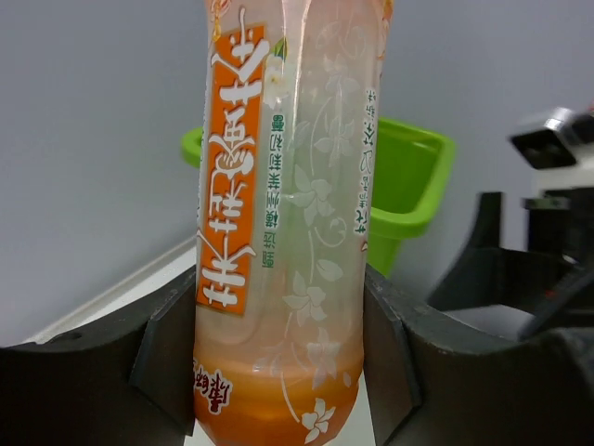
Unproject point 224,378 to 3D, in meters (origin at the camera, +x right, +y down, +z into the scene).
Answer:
(-0.020, 0.039, 0.094)

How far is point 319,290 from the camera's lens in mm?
96

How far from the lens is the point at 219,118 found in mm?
98

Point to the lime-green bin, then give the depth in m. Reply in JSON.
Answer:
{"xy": [413, 185], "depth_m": 0.591}

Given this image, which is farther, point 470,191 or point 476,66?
point 470,191

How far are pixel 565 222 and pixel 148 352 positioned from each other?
0.983 ft

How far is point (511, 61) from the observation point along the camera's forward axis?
55.2 centimetres

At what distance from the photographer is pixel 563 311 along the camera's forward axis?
0.213 m

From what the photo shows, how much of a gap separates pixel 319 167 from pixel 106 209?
0.643 metres

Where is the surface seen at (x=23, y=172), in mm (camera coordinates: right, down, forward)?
(-380, -77, 495)

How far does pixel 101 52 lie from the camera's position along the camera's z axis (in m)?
0.509

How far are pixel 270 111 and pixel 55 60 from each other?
20.50 inches

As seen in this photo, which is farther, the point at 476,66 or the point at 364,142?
the point at 476,66

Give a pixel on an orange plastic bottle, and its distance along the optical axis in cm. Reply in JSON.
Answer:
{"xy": [288, 214], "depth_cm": 9.3}

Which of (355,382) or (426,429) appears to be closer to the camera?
(426,429)

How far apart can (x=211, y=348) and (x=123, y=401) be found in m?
0.030

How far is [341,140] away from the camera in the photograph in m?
0.096

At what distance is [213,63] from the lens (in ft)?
0.326

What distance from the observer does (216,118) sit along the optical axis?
9.8cm
